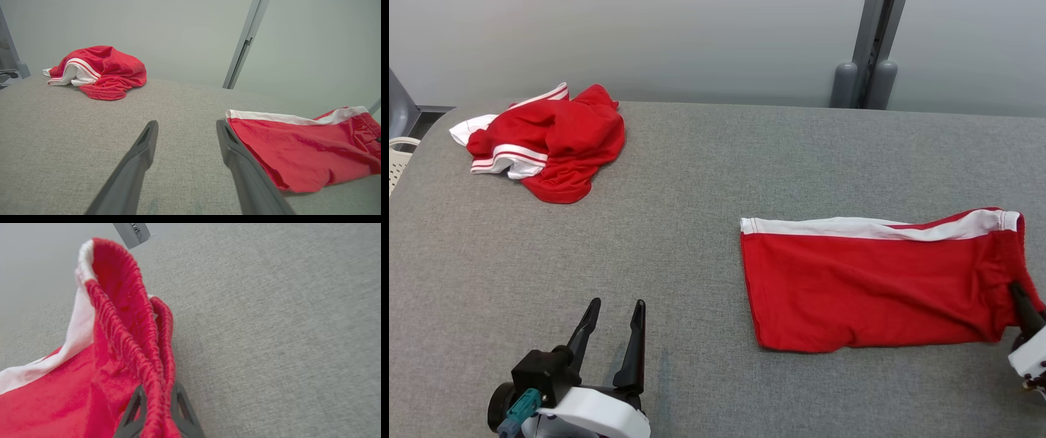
Q1. Is the grey tabletop @ 326,345 further back in the scene than the spot at pixel 354,269?
A1. no

Q2. Estimate the camera's range to the shorts @ 33,436. Reply in plain English.
A2. It's about 5.6 in away.

Q3. distance from camera to the spot at pixel 67,236? Reply in plain English.
A3. It's about 22.0 in away.

Q4. Need the closer of the spot at pixel 191,283 and the spot at pixel 273,298 to the camera. Reply in plain English.
A4. The spot at pixel 273,298, by the look of it.

Q5. distance from camera to the spot at pixel 9,260? Reply in plain English.
A5. About 22.2 in.

Q6. Can you tell how far the spot at pixel 356,422 is from the camera? Reply in plain English.
A6. About 4.4 in.

Q7. Find the distance between the spot at pixel 16,371 and the camera. Reply in plain English.
A7. Maybe 7.4 in.

